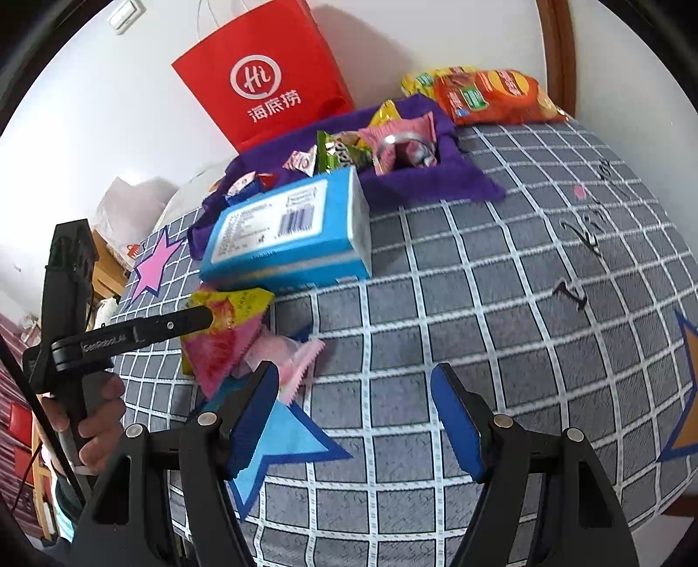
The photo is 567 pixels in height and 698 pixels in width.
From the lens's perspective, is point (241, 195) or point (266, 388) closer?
point (266, 388)

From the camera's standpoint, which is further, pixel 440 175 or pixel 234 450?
pixel 440 175

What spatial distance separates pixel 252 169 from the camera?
1.301ft

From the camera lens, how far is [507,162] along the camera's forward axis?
239 millimetres

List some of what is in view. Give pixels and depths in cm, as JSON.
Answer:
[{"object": "grey grid-patterned bedsheet", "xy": [480, 270], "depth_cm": 19.3}]

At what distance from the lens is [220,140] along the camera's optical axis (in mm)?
489

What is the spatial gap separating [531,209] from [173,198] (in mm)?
743

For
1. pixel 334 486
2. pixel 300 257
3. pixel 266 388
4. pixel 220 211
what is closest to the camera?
pixel 266 388

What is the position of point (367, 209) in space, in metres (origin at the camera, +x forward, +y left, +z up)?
(0.252, -0.013, 0.085)

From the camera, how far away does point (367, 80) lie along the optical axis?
15.95 inches

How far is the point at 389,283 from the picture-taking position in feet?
0.700

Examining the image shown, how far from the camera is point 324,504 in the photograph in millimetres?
142

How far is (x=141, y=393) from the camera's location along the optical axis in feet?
0.800

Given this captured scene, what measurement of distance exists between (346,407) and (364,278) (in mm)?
104

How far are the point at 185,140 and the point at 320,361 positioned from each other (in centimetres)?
62.9

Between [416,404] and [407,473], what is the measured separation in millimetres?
46

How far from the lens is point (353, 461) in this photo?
0.153 m

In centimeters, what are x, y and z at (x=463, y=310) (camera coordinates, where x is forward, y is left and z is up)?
(18.3, -7.8, -1.0)
